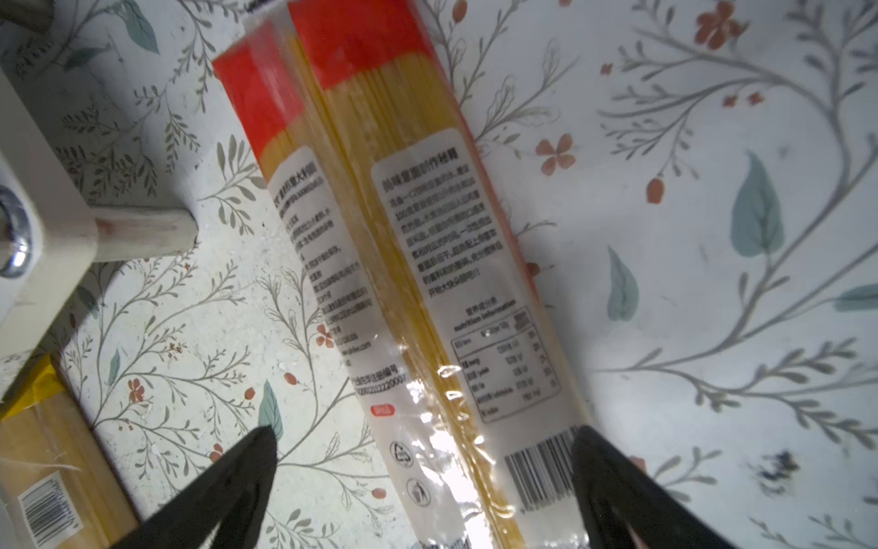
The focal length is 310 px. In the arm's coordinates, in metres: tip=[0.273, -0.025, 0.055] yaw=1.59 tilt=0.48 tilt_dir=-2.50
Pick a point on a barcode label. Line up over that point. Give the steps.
Barcode label: pixel (541, 465)
Going straight down, the gripper lands at: (434, 412)
Error right in the picture ≈ 0.037 m
Error up in the picture ≈ -0.014 m
Picture right, in the arm's axes = (cos(yaw), sin(yaw)) = (cos(1.59), sin(1.59)) = (-0.019, 1.000)
Picture up, in the arm's axes = (-sin(yaw), cos(yaw)) = (-1.000, -0.019)
Move = error right · picture right + error up · picture up = 0.037 · (-0.019, 1.000) + (-0.014) · (-1.000, -0.019) = (0.013, 0.037) m
New position = tip + move = (0.273, -0.025) + (0.013, 0.037) = (0.286, 0.012) m
Length of the move = √(0.013² + 0.037²) = 0.039 m
Already lined up (within 0.02 m)? 0.039 ≥ 0.02, so no
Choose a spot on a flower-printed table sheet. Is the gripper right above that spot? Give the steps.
Flower-printed table sheet: pixel (675, 126)
Going straight down, the gripper lands at: (434, 412)
Error right in the picture ≈ 0.080 m
Error up in the picture ≈ 0.093 m
Picture right, in the arm's axes = (cos(yaw), sin(yaw)) = (cos(1.59), sin(1.59)) = (-0.019, 1.000)
Picture up, in the arm's axes = (-sin(yaw), cos(yaw)) = (-1.000, -0.019)
Move = error right · picture right + error up · picture up = 0.080 · (-0.019, 1.000) + 0.093 · (-1.000, -0.019) = (-0.095, 0.078) m
New position = tip + move = (0.273, -0.025) + (-0.095, 0.078) = (0.178, 0.053) m
Length of the move = √((-0.095)² + 0.078²) = 0.123 m
Lined up (within 0.02 m)? 0.123 ≥ 0.02, so no
